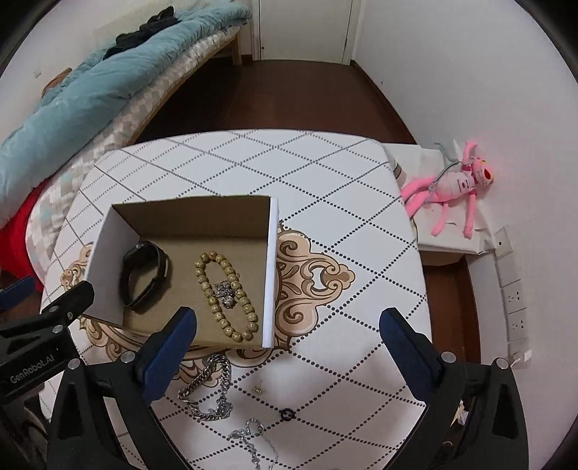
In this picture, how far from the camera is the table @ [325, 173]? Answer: approx. 11.4 inches
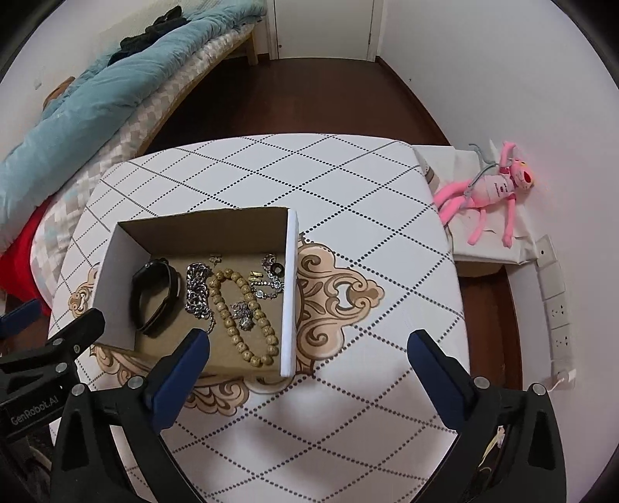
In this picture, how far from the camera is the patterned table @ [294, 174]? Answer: approx. 11.2 inches
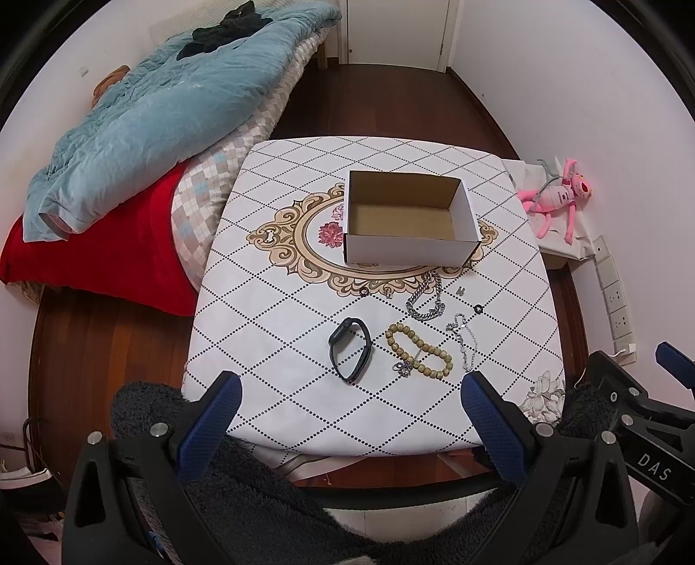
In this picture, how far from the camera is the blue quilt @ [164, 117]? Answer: approx. 13.1 inches
